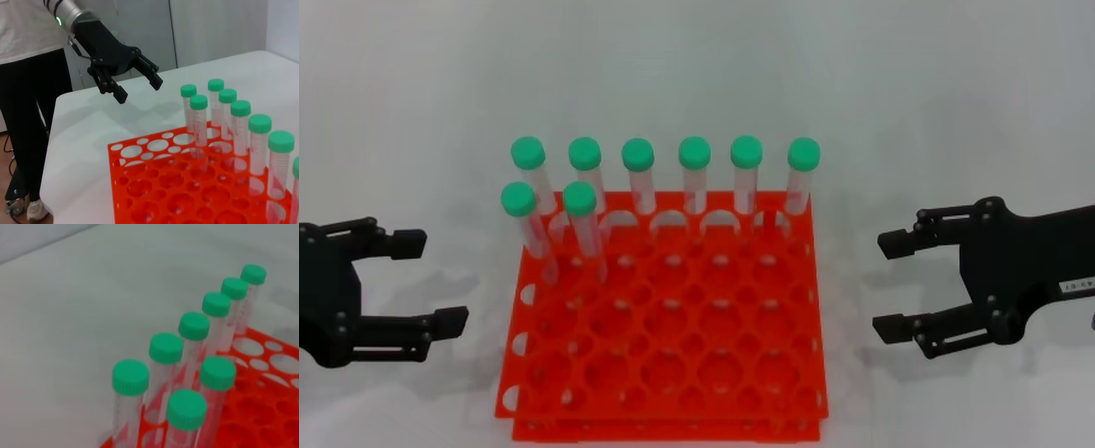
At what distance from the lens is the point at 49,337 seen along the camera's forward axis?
17.94 inches

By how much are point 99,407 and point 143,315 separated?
0.16 m

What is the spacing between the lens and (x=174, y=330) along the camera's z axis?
0.50 m

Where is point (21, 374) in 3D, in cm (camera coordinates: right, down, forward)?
(-11.8, 3.6, 40.5)

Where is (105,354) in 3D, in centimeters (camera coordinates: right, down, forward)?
(-4.5, 1.9, 44.4)

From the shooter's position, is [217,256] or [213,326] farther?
[217,256]

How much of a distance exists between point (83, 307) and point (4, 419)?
0.19 metres

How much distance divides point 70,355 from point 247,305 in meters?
0.18

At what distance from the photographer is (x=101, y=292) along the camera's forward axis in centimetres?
54.6

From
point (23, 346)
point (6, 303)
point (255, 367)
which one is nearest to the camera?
point (255, 367)

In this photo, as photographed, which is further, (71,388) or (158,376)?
(71,388)

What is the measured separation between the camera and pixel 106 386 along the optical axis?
40.7cm

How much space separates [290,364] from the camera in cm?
45.5

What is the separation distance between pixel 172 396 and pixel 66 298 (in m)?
0.32

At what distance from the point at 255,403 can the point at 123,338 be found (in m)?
0.18

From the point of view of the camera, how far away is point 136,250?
2.177 ft

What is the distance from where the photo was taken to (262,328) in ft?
1.72

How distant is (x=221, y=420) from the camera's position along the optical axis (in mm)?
317

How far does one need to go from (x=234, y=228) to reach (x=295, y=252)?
0.12m

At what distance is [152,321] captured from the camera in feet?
1.66

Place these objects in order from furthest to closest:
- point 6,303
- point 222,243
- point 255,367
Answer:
point 222,243, point 6,303, point 255,367

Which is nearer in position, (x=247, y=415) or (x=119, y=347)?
(x=247, y=415)

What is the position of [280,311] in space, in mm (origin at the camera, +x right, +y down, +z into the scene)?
(170, -32, 562)
